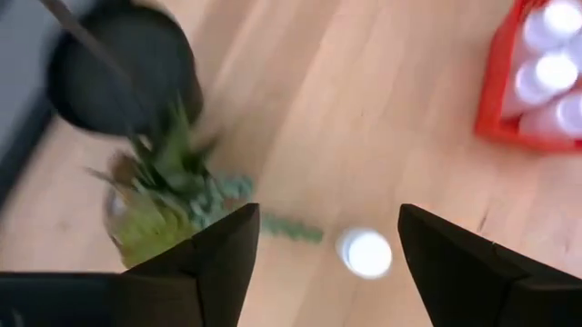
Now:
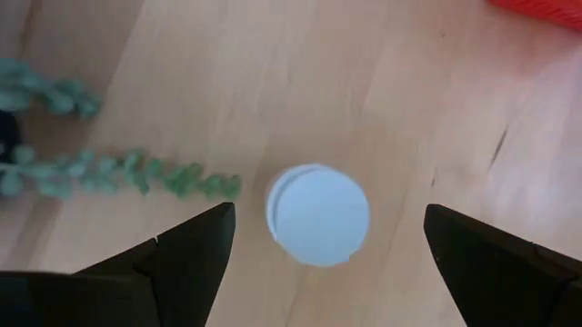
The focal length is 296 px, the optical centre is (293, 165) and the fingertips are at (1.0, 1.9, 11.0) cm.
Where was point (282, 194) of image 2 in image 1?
[351, 245]
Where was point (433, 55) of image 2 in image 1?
[439, 164]
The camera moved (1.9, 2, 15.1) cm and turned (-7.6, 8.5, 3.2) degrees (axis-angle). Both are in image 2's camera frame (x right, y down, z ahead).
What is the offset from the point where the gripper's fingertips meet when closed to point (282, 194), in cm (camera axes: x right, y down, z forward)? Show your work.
Same point in image 1: (351, 245)
Lens distortion: small, but the parallax is too slight for a reliable depth
Depth by eye ≈ 10.9 cm
Right of the camera = (x − centre x) × depth ÷ focal length = (282 − 293) × 10.9 ÷ 296 = -0.4 cm
Down from the camera = (y − centre y) × depth ÷ focal length = (194 − 165) × 10.9 ÷ 296 = 1.1 cm
Offset = (right, down, depth) − fingertips = (-0.4, 1.1, 10.9) − (1.0, 1.9, 11.0) = (-1.4, -0.8, -0.1) cm
Between the fingers? yes
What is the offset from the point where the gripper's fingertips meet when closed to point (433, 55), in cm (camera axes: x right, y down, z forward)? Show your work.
Same point in image 1: (439, 164)
Lens distortion: small
With the camera's turn undone = (439, 164) rotated by (7.6, -8.5, -3.2) degrees = (388, 119)
Shift in y = 119 − 55 = 64 px
Pixels from centre = 119 − 165 = -46 px
Depth = (focal length × move down − pixels from centre × move ahead) ÷ shift = (296 × 2 − (-46) × 15.1) ÷ 64 = (592 − (-694.6)) ÷ 64 = 1286.6 ÷ 64 = 20.1 cm
Right of the camera = (x − centre x) × depth ÷ focal length = (433 − 293) × 20.1 ÷ 296 = 9.5 cm
Down from the camera = (y − centre y) × depth ÷ focal length = (55 − 165) × 20.1 ÷ 296 = -7.5 cm
Offset = (right, down, depth) − fingertips = (9.5, -7.5, 20.1) − (1.0, 1.9, 11.0) = (8.5, -9.4, 9.1) cm
Between the fingers? no
